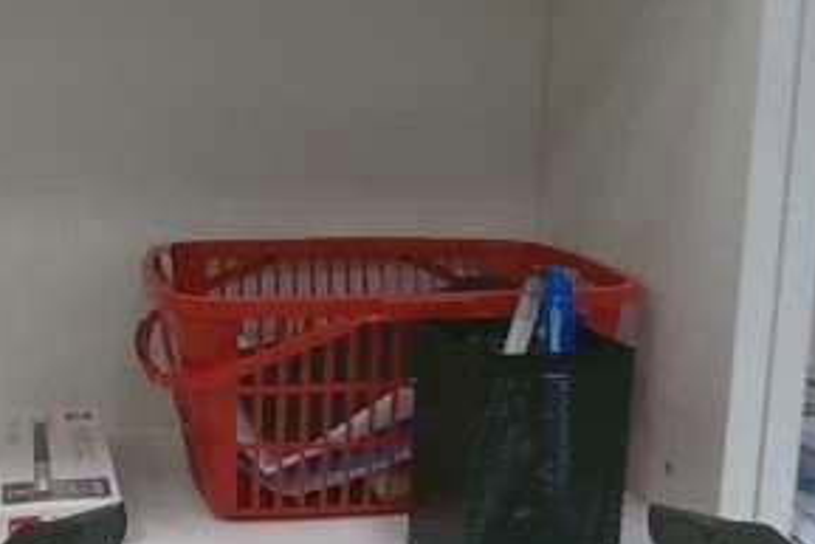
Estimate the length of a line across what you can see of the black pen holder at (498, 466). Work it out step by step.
True size ≈ 8.9 cm
Edge pixels: (416, 465), (625, 469)
Size in pixels = √((625 - 416)² + (469 - 465)²) = 209 px
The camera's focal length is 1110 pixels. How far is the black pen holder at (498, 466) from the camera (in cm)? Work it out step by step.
Distance = focal length × true size / size in pixels = 1110 × 8.9 / 209 = 47.3 cm
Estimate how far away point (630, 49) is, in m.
0.590
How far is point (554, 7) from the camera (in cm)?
68.6
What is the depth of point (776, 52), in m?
0.472
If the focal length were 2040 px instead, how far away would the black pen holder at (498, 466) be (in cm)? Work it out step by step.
Distance = focal length × true size / size in pixels = 2040 × 8.9 / 209 = 86.9 cm
